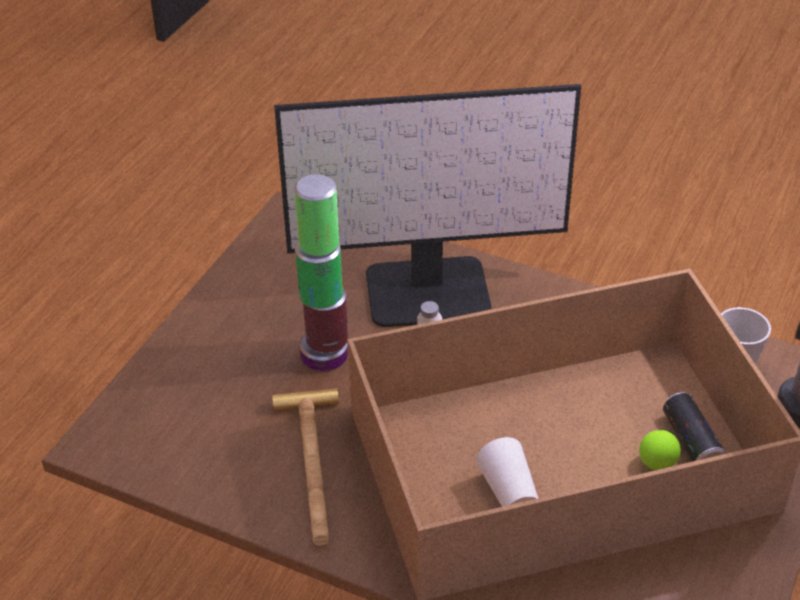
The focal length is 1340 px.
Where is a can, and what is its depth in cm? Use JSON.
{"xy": [319, 278], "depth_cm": 220.0}
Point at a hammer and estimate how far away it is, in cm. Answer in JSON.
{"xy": [311, 451], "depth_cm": 217.9}
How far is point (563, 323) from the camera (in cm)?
227.1
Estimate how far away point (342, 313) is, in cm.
228.3
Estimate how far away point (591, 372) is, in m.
2.334
